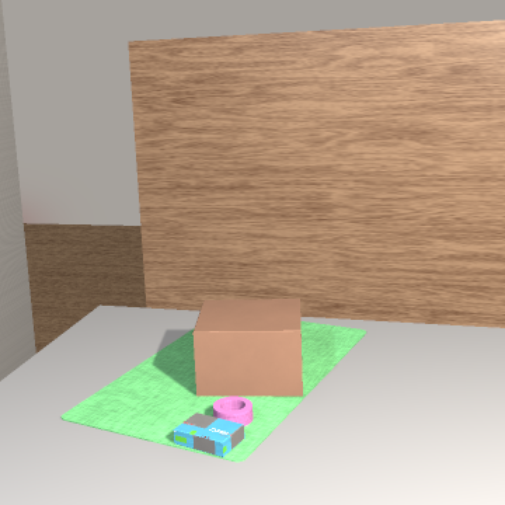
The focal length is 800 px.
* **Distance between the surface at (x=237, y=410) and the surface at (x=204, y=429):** 0.063 metres
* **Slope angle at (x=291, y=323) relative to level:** 0°
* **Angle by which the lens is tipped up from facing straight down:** 75°
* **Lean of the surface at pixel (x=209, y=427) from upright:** 90°
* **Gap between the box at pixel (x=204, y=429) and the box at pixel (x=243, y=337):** 0.085 metres
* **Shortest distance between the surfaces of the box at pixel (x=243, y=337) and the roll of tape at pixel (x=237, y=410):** 0.039 metres
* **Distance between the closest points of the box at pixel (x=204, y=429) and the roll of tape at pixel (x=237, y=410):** 0.013 metres
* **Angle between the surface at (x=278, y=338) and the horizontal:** 88°
